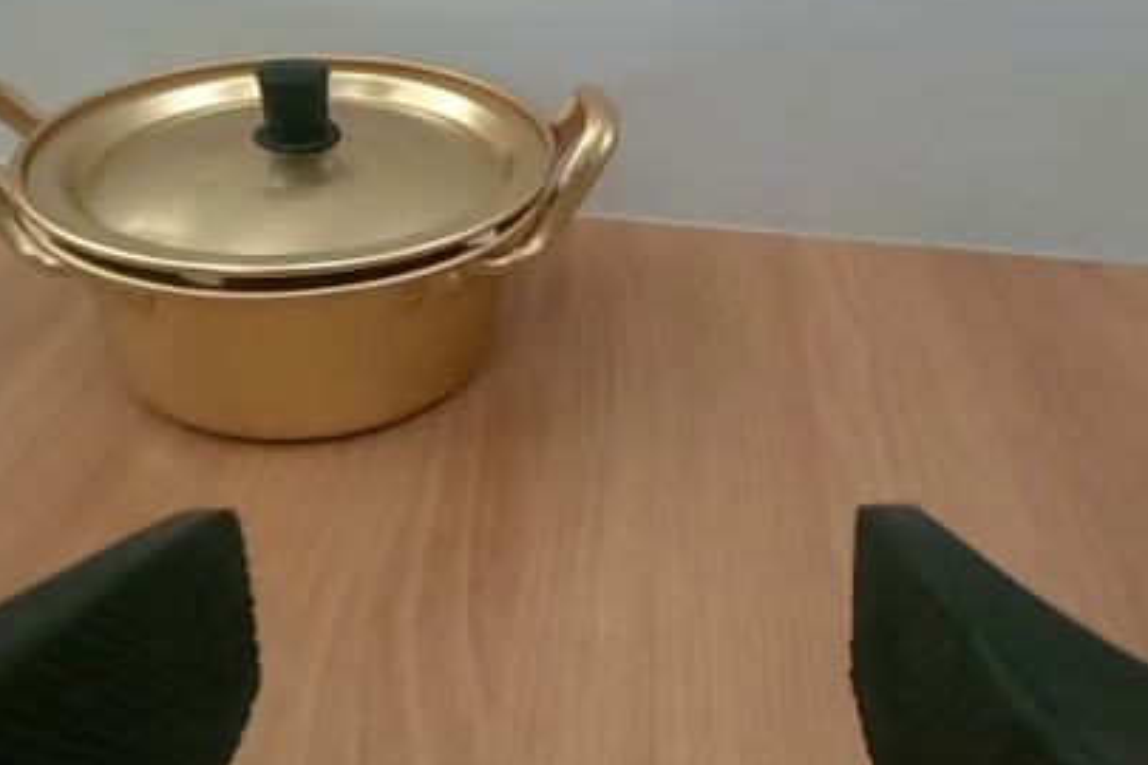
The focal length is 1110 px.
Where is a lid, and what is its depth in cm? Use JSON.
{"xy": [248, 165], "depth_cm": 35.2}
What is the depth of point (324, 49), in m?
0.470
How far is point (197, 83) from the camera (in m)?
0.408
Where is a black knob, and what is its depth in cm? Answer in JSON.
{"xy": [293, 86], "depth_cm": 35.1}
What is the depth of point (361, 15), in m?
0.461
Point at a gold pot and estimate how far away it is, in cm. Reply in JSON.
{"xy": [293, 236], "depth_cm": 31.8}
